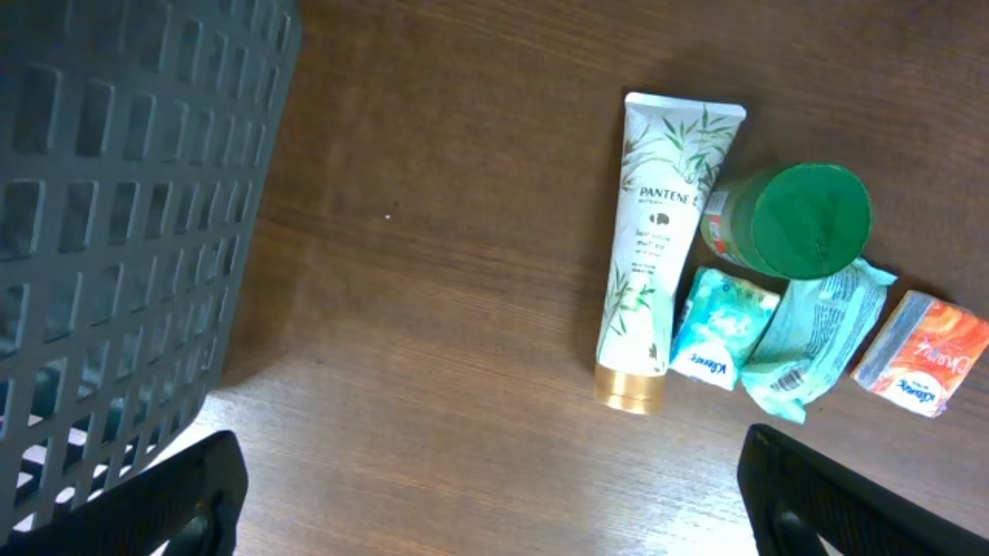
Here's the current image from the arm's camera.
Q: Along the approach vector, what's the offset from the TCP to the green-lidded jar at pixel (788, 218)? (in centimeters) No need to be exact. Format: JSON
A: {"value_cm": 19}
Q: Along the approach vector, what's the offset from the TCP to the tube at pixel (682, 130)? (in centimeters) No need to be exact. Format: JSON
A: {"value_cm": 27}
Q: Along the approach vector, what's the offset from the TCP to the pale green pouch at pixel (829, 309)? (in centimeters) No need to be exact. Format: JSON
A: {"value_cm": 22}
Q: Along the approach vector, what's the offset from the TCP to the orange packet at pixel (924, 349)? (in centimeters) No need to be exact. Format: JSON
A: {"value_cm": 19}
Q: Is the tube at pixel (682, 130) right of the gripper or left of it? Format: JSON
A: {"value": "right"}
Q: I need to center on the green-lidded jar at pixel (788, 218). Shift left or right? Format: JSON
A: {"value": "right"}
